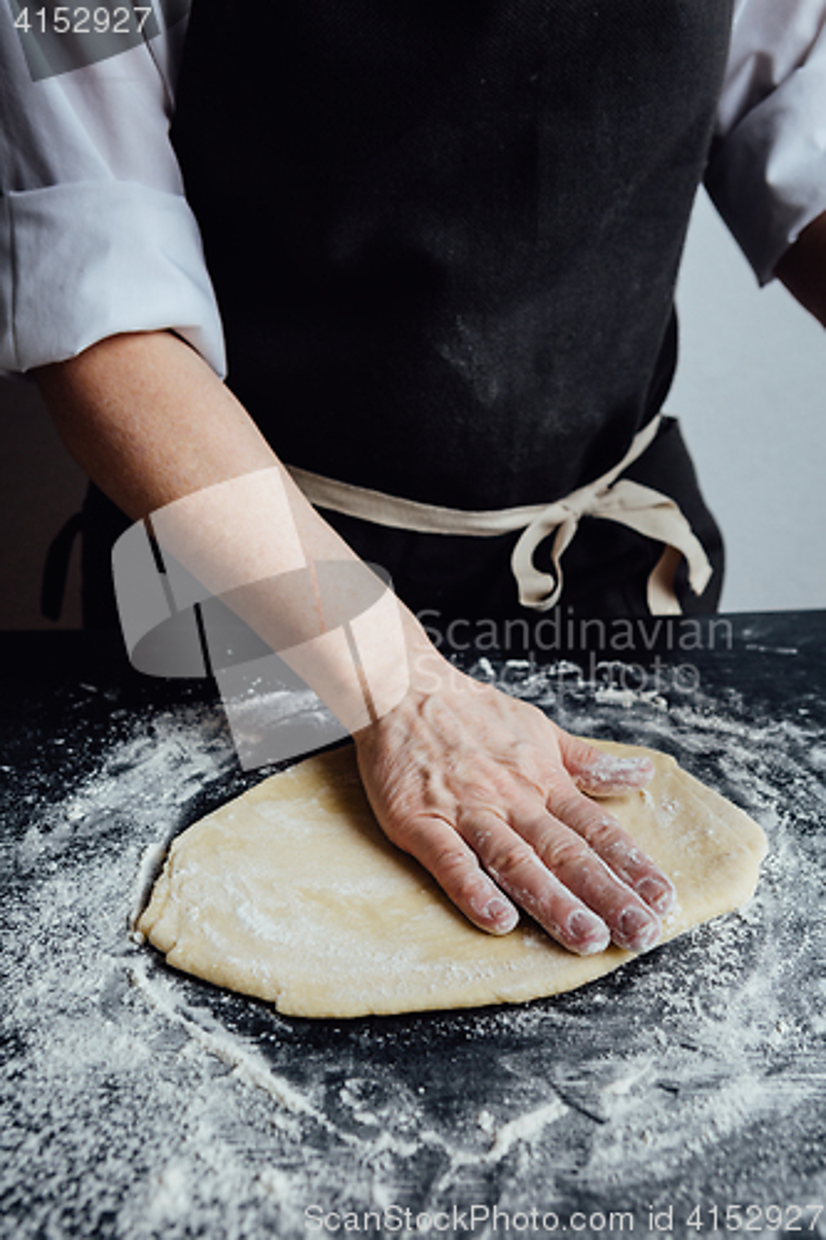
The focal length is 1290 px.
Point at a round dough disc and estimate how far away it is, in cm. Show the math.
Location: (388, 916)
Opposite edges: (140, 921), (755, 871)
Size in pixels = √((755 − 140)² + (921 − 871)²) = 617 px
Physical size ≈ 30.2 cm
Depth = focal length × physical size ÷ size in pixels = 1290 × 30.2 ÷ 617 = 63.1 cm
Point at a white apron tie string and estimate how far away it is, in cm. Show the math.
Location: (541, 527)
Opposite edges: (303, 492), (700, 546)
Size in pixels = √((700 − 303)² + (546 − 492)²) = 401 px
Physical size ≈ 26.5 cm
Depth = focal length × physical size ÷ size in pixels = 1290 × 26.5 ÷ 401 = 85.2 cm
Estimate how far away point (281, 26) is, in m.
0.689
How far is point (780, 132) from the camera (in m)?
0.828
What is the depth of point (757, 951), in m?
0.604
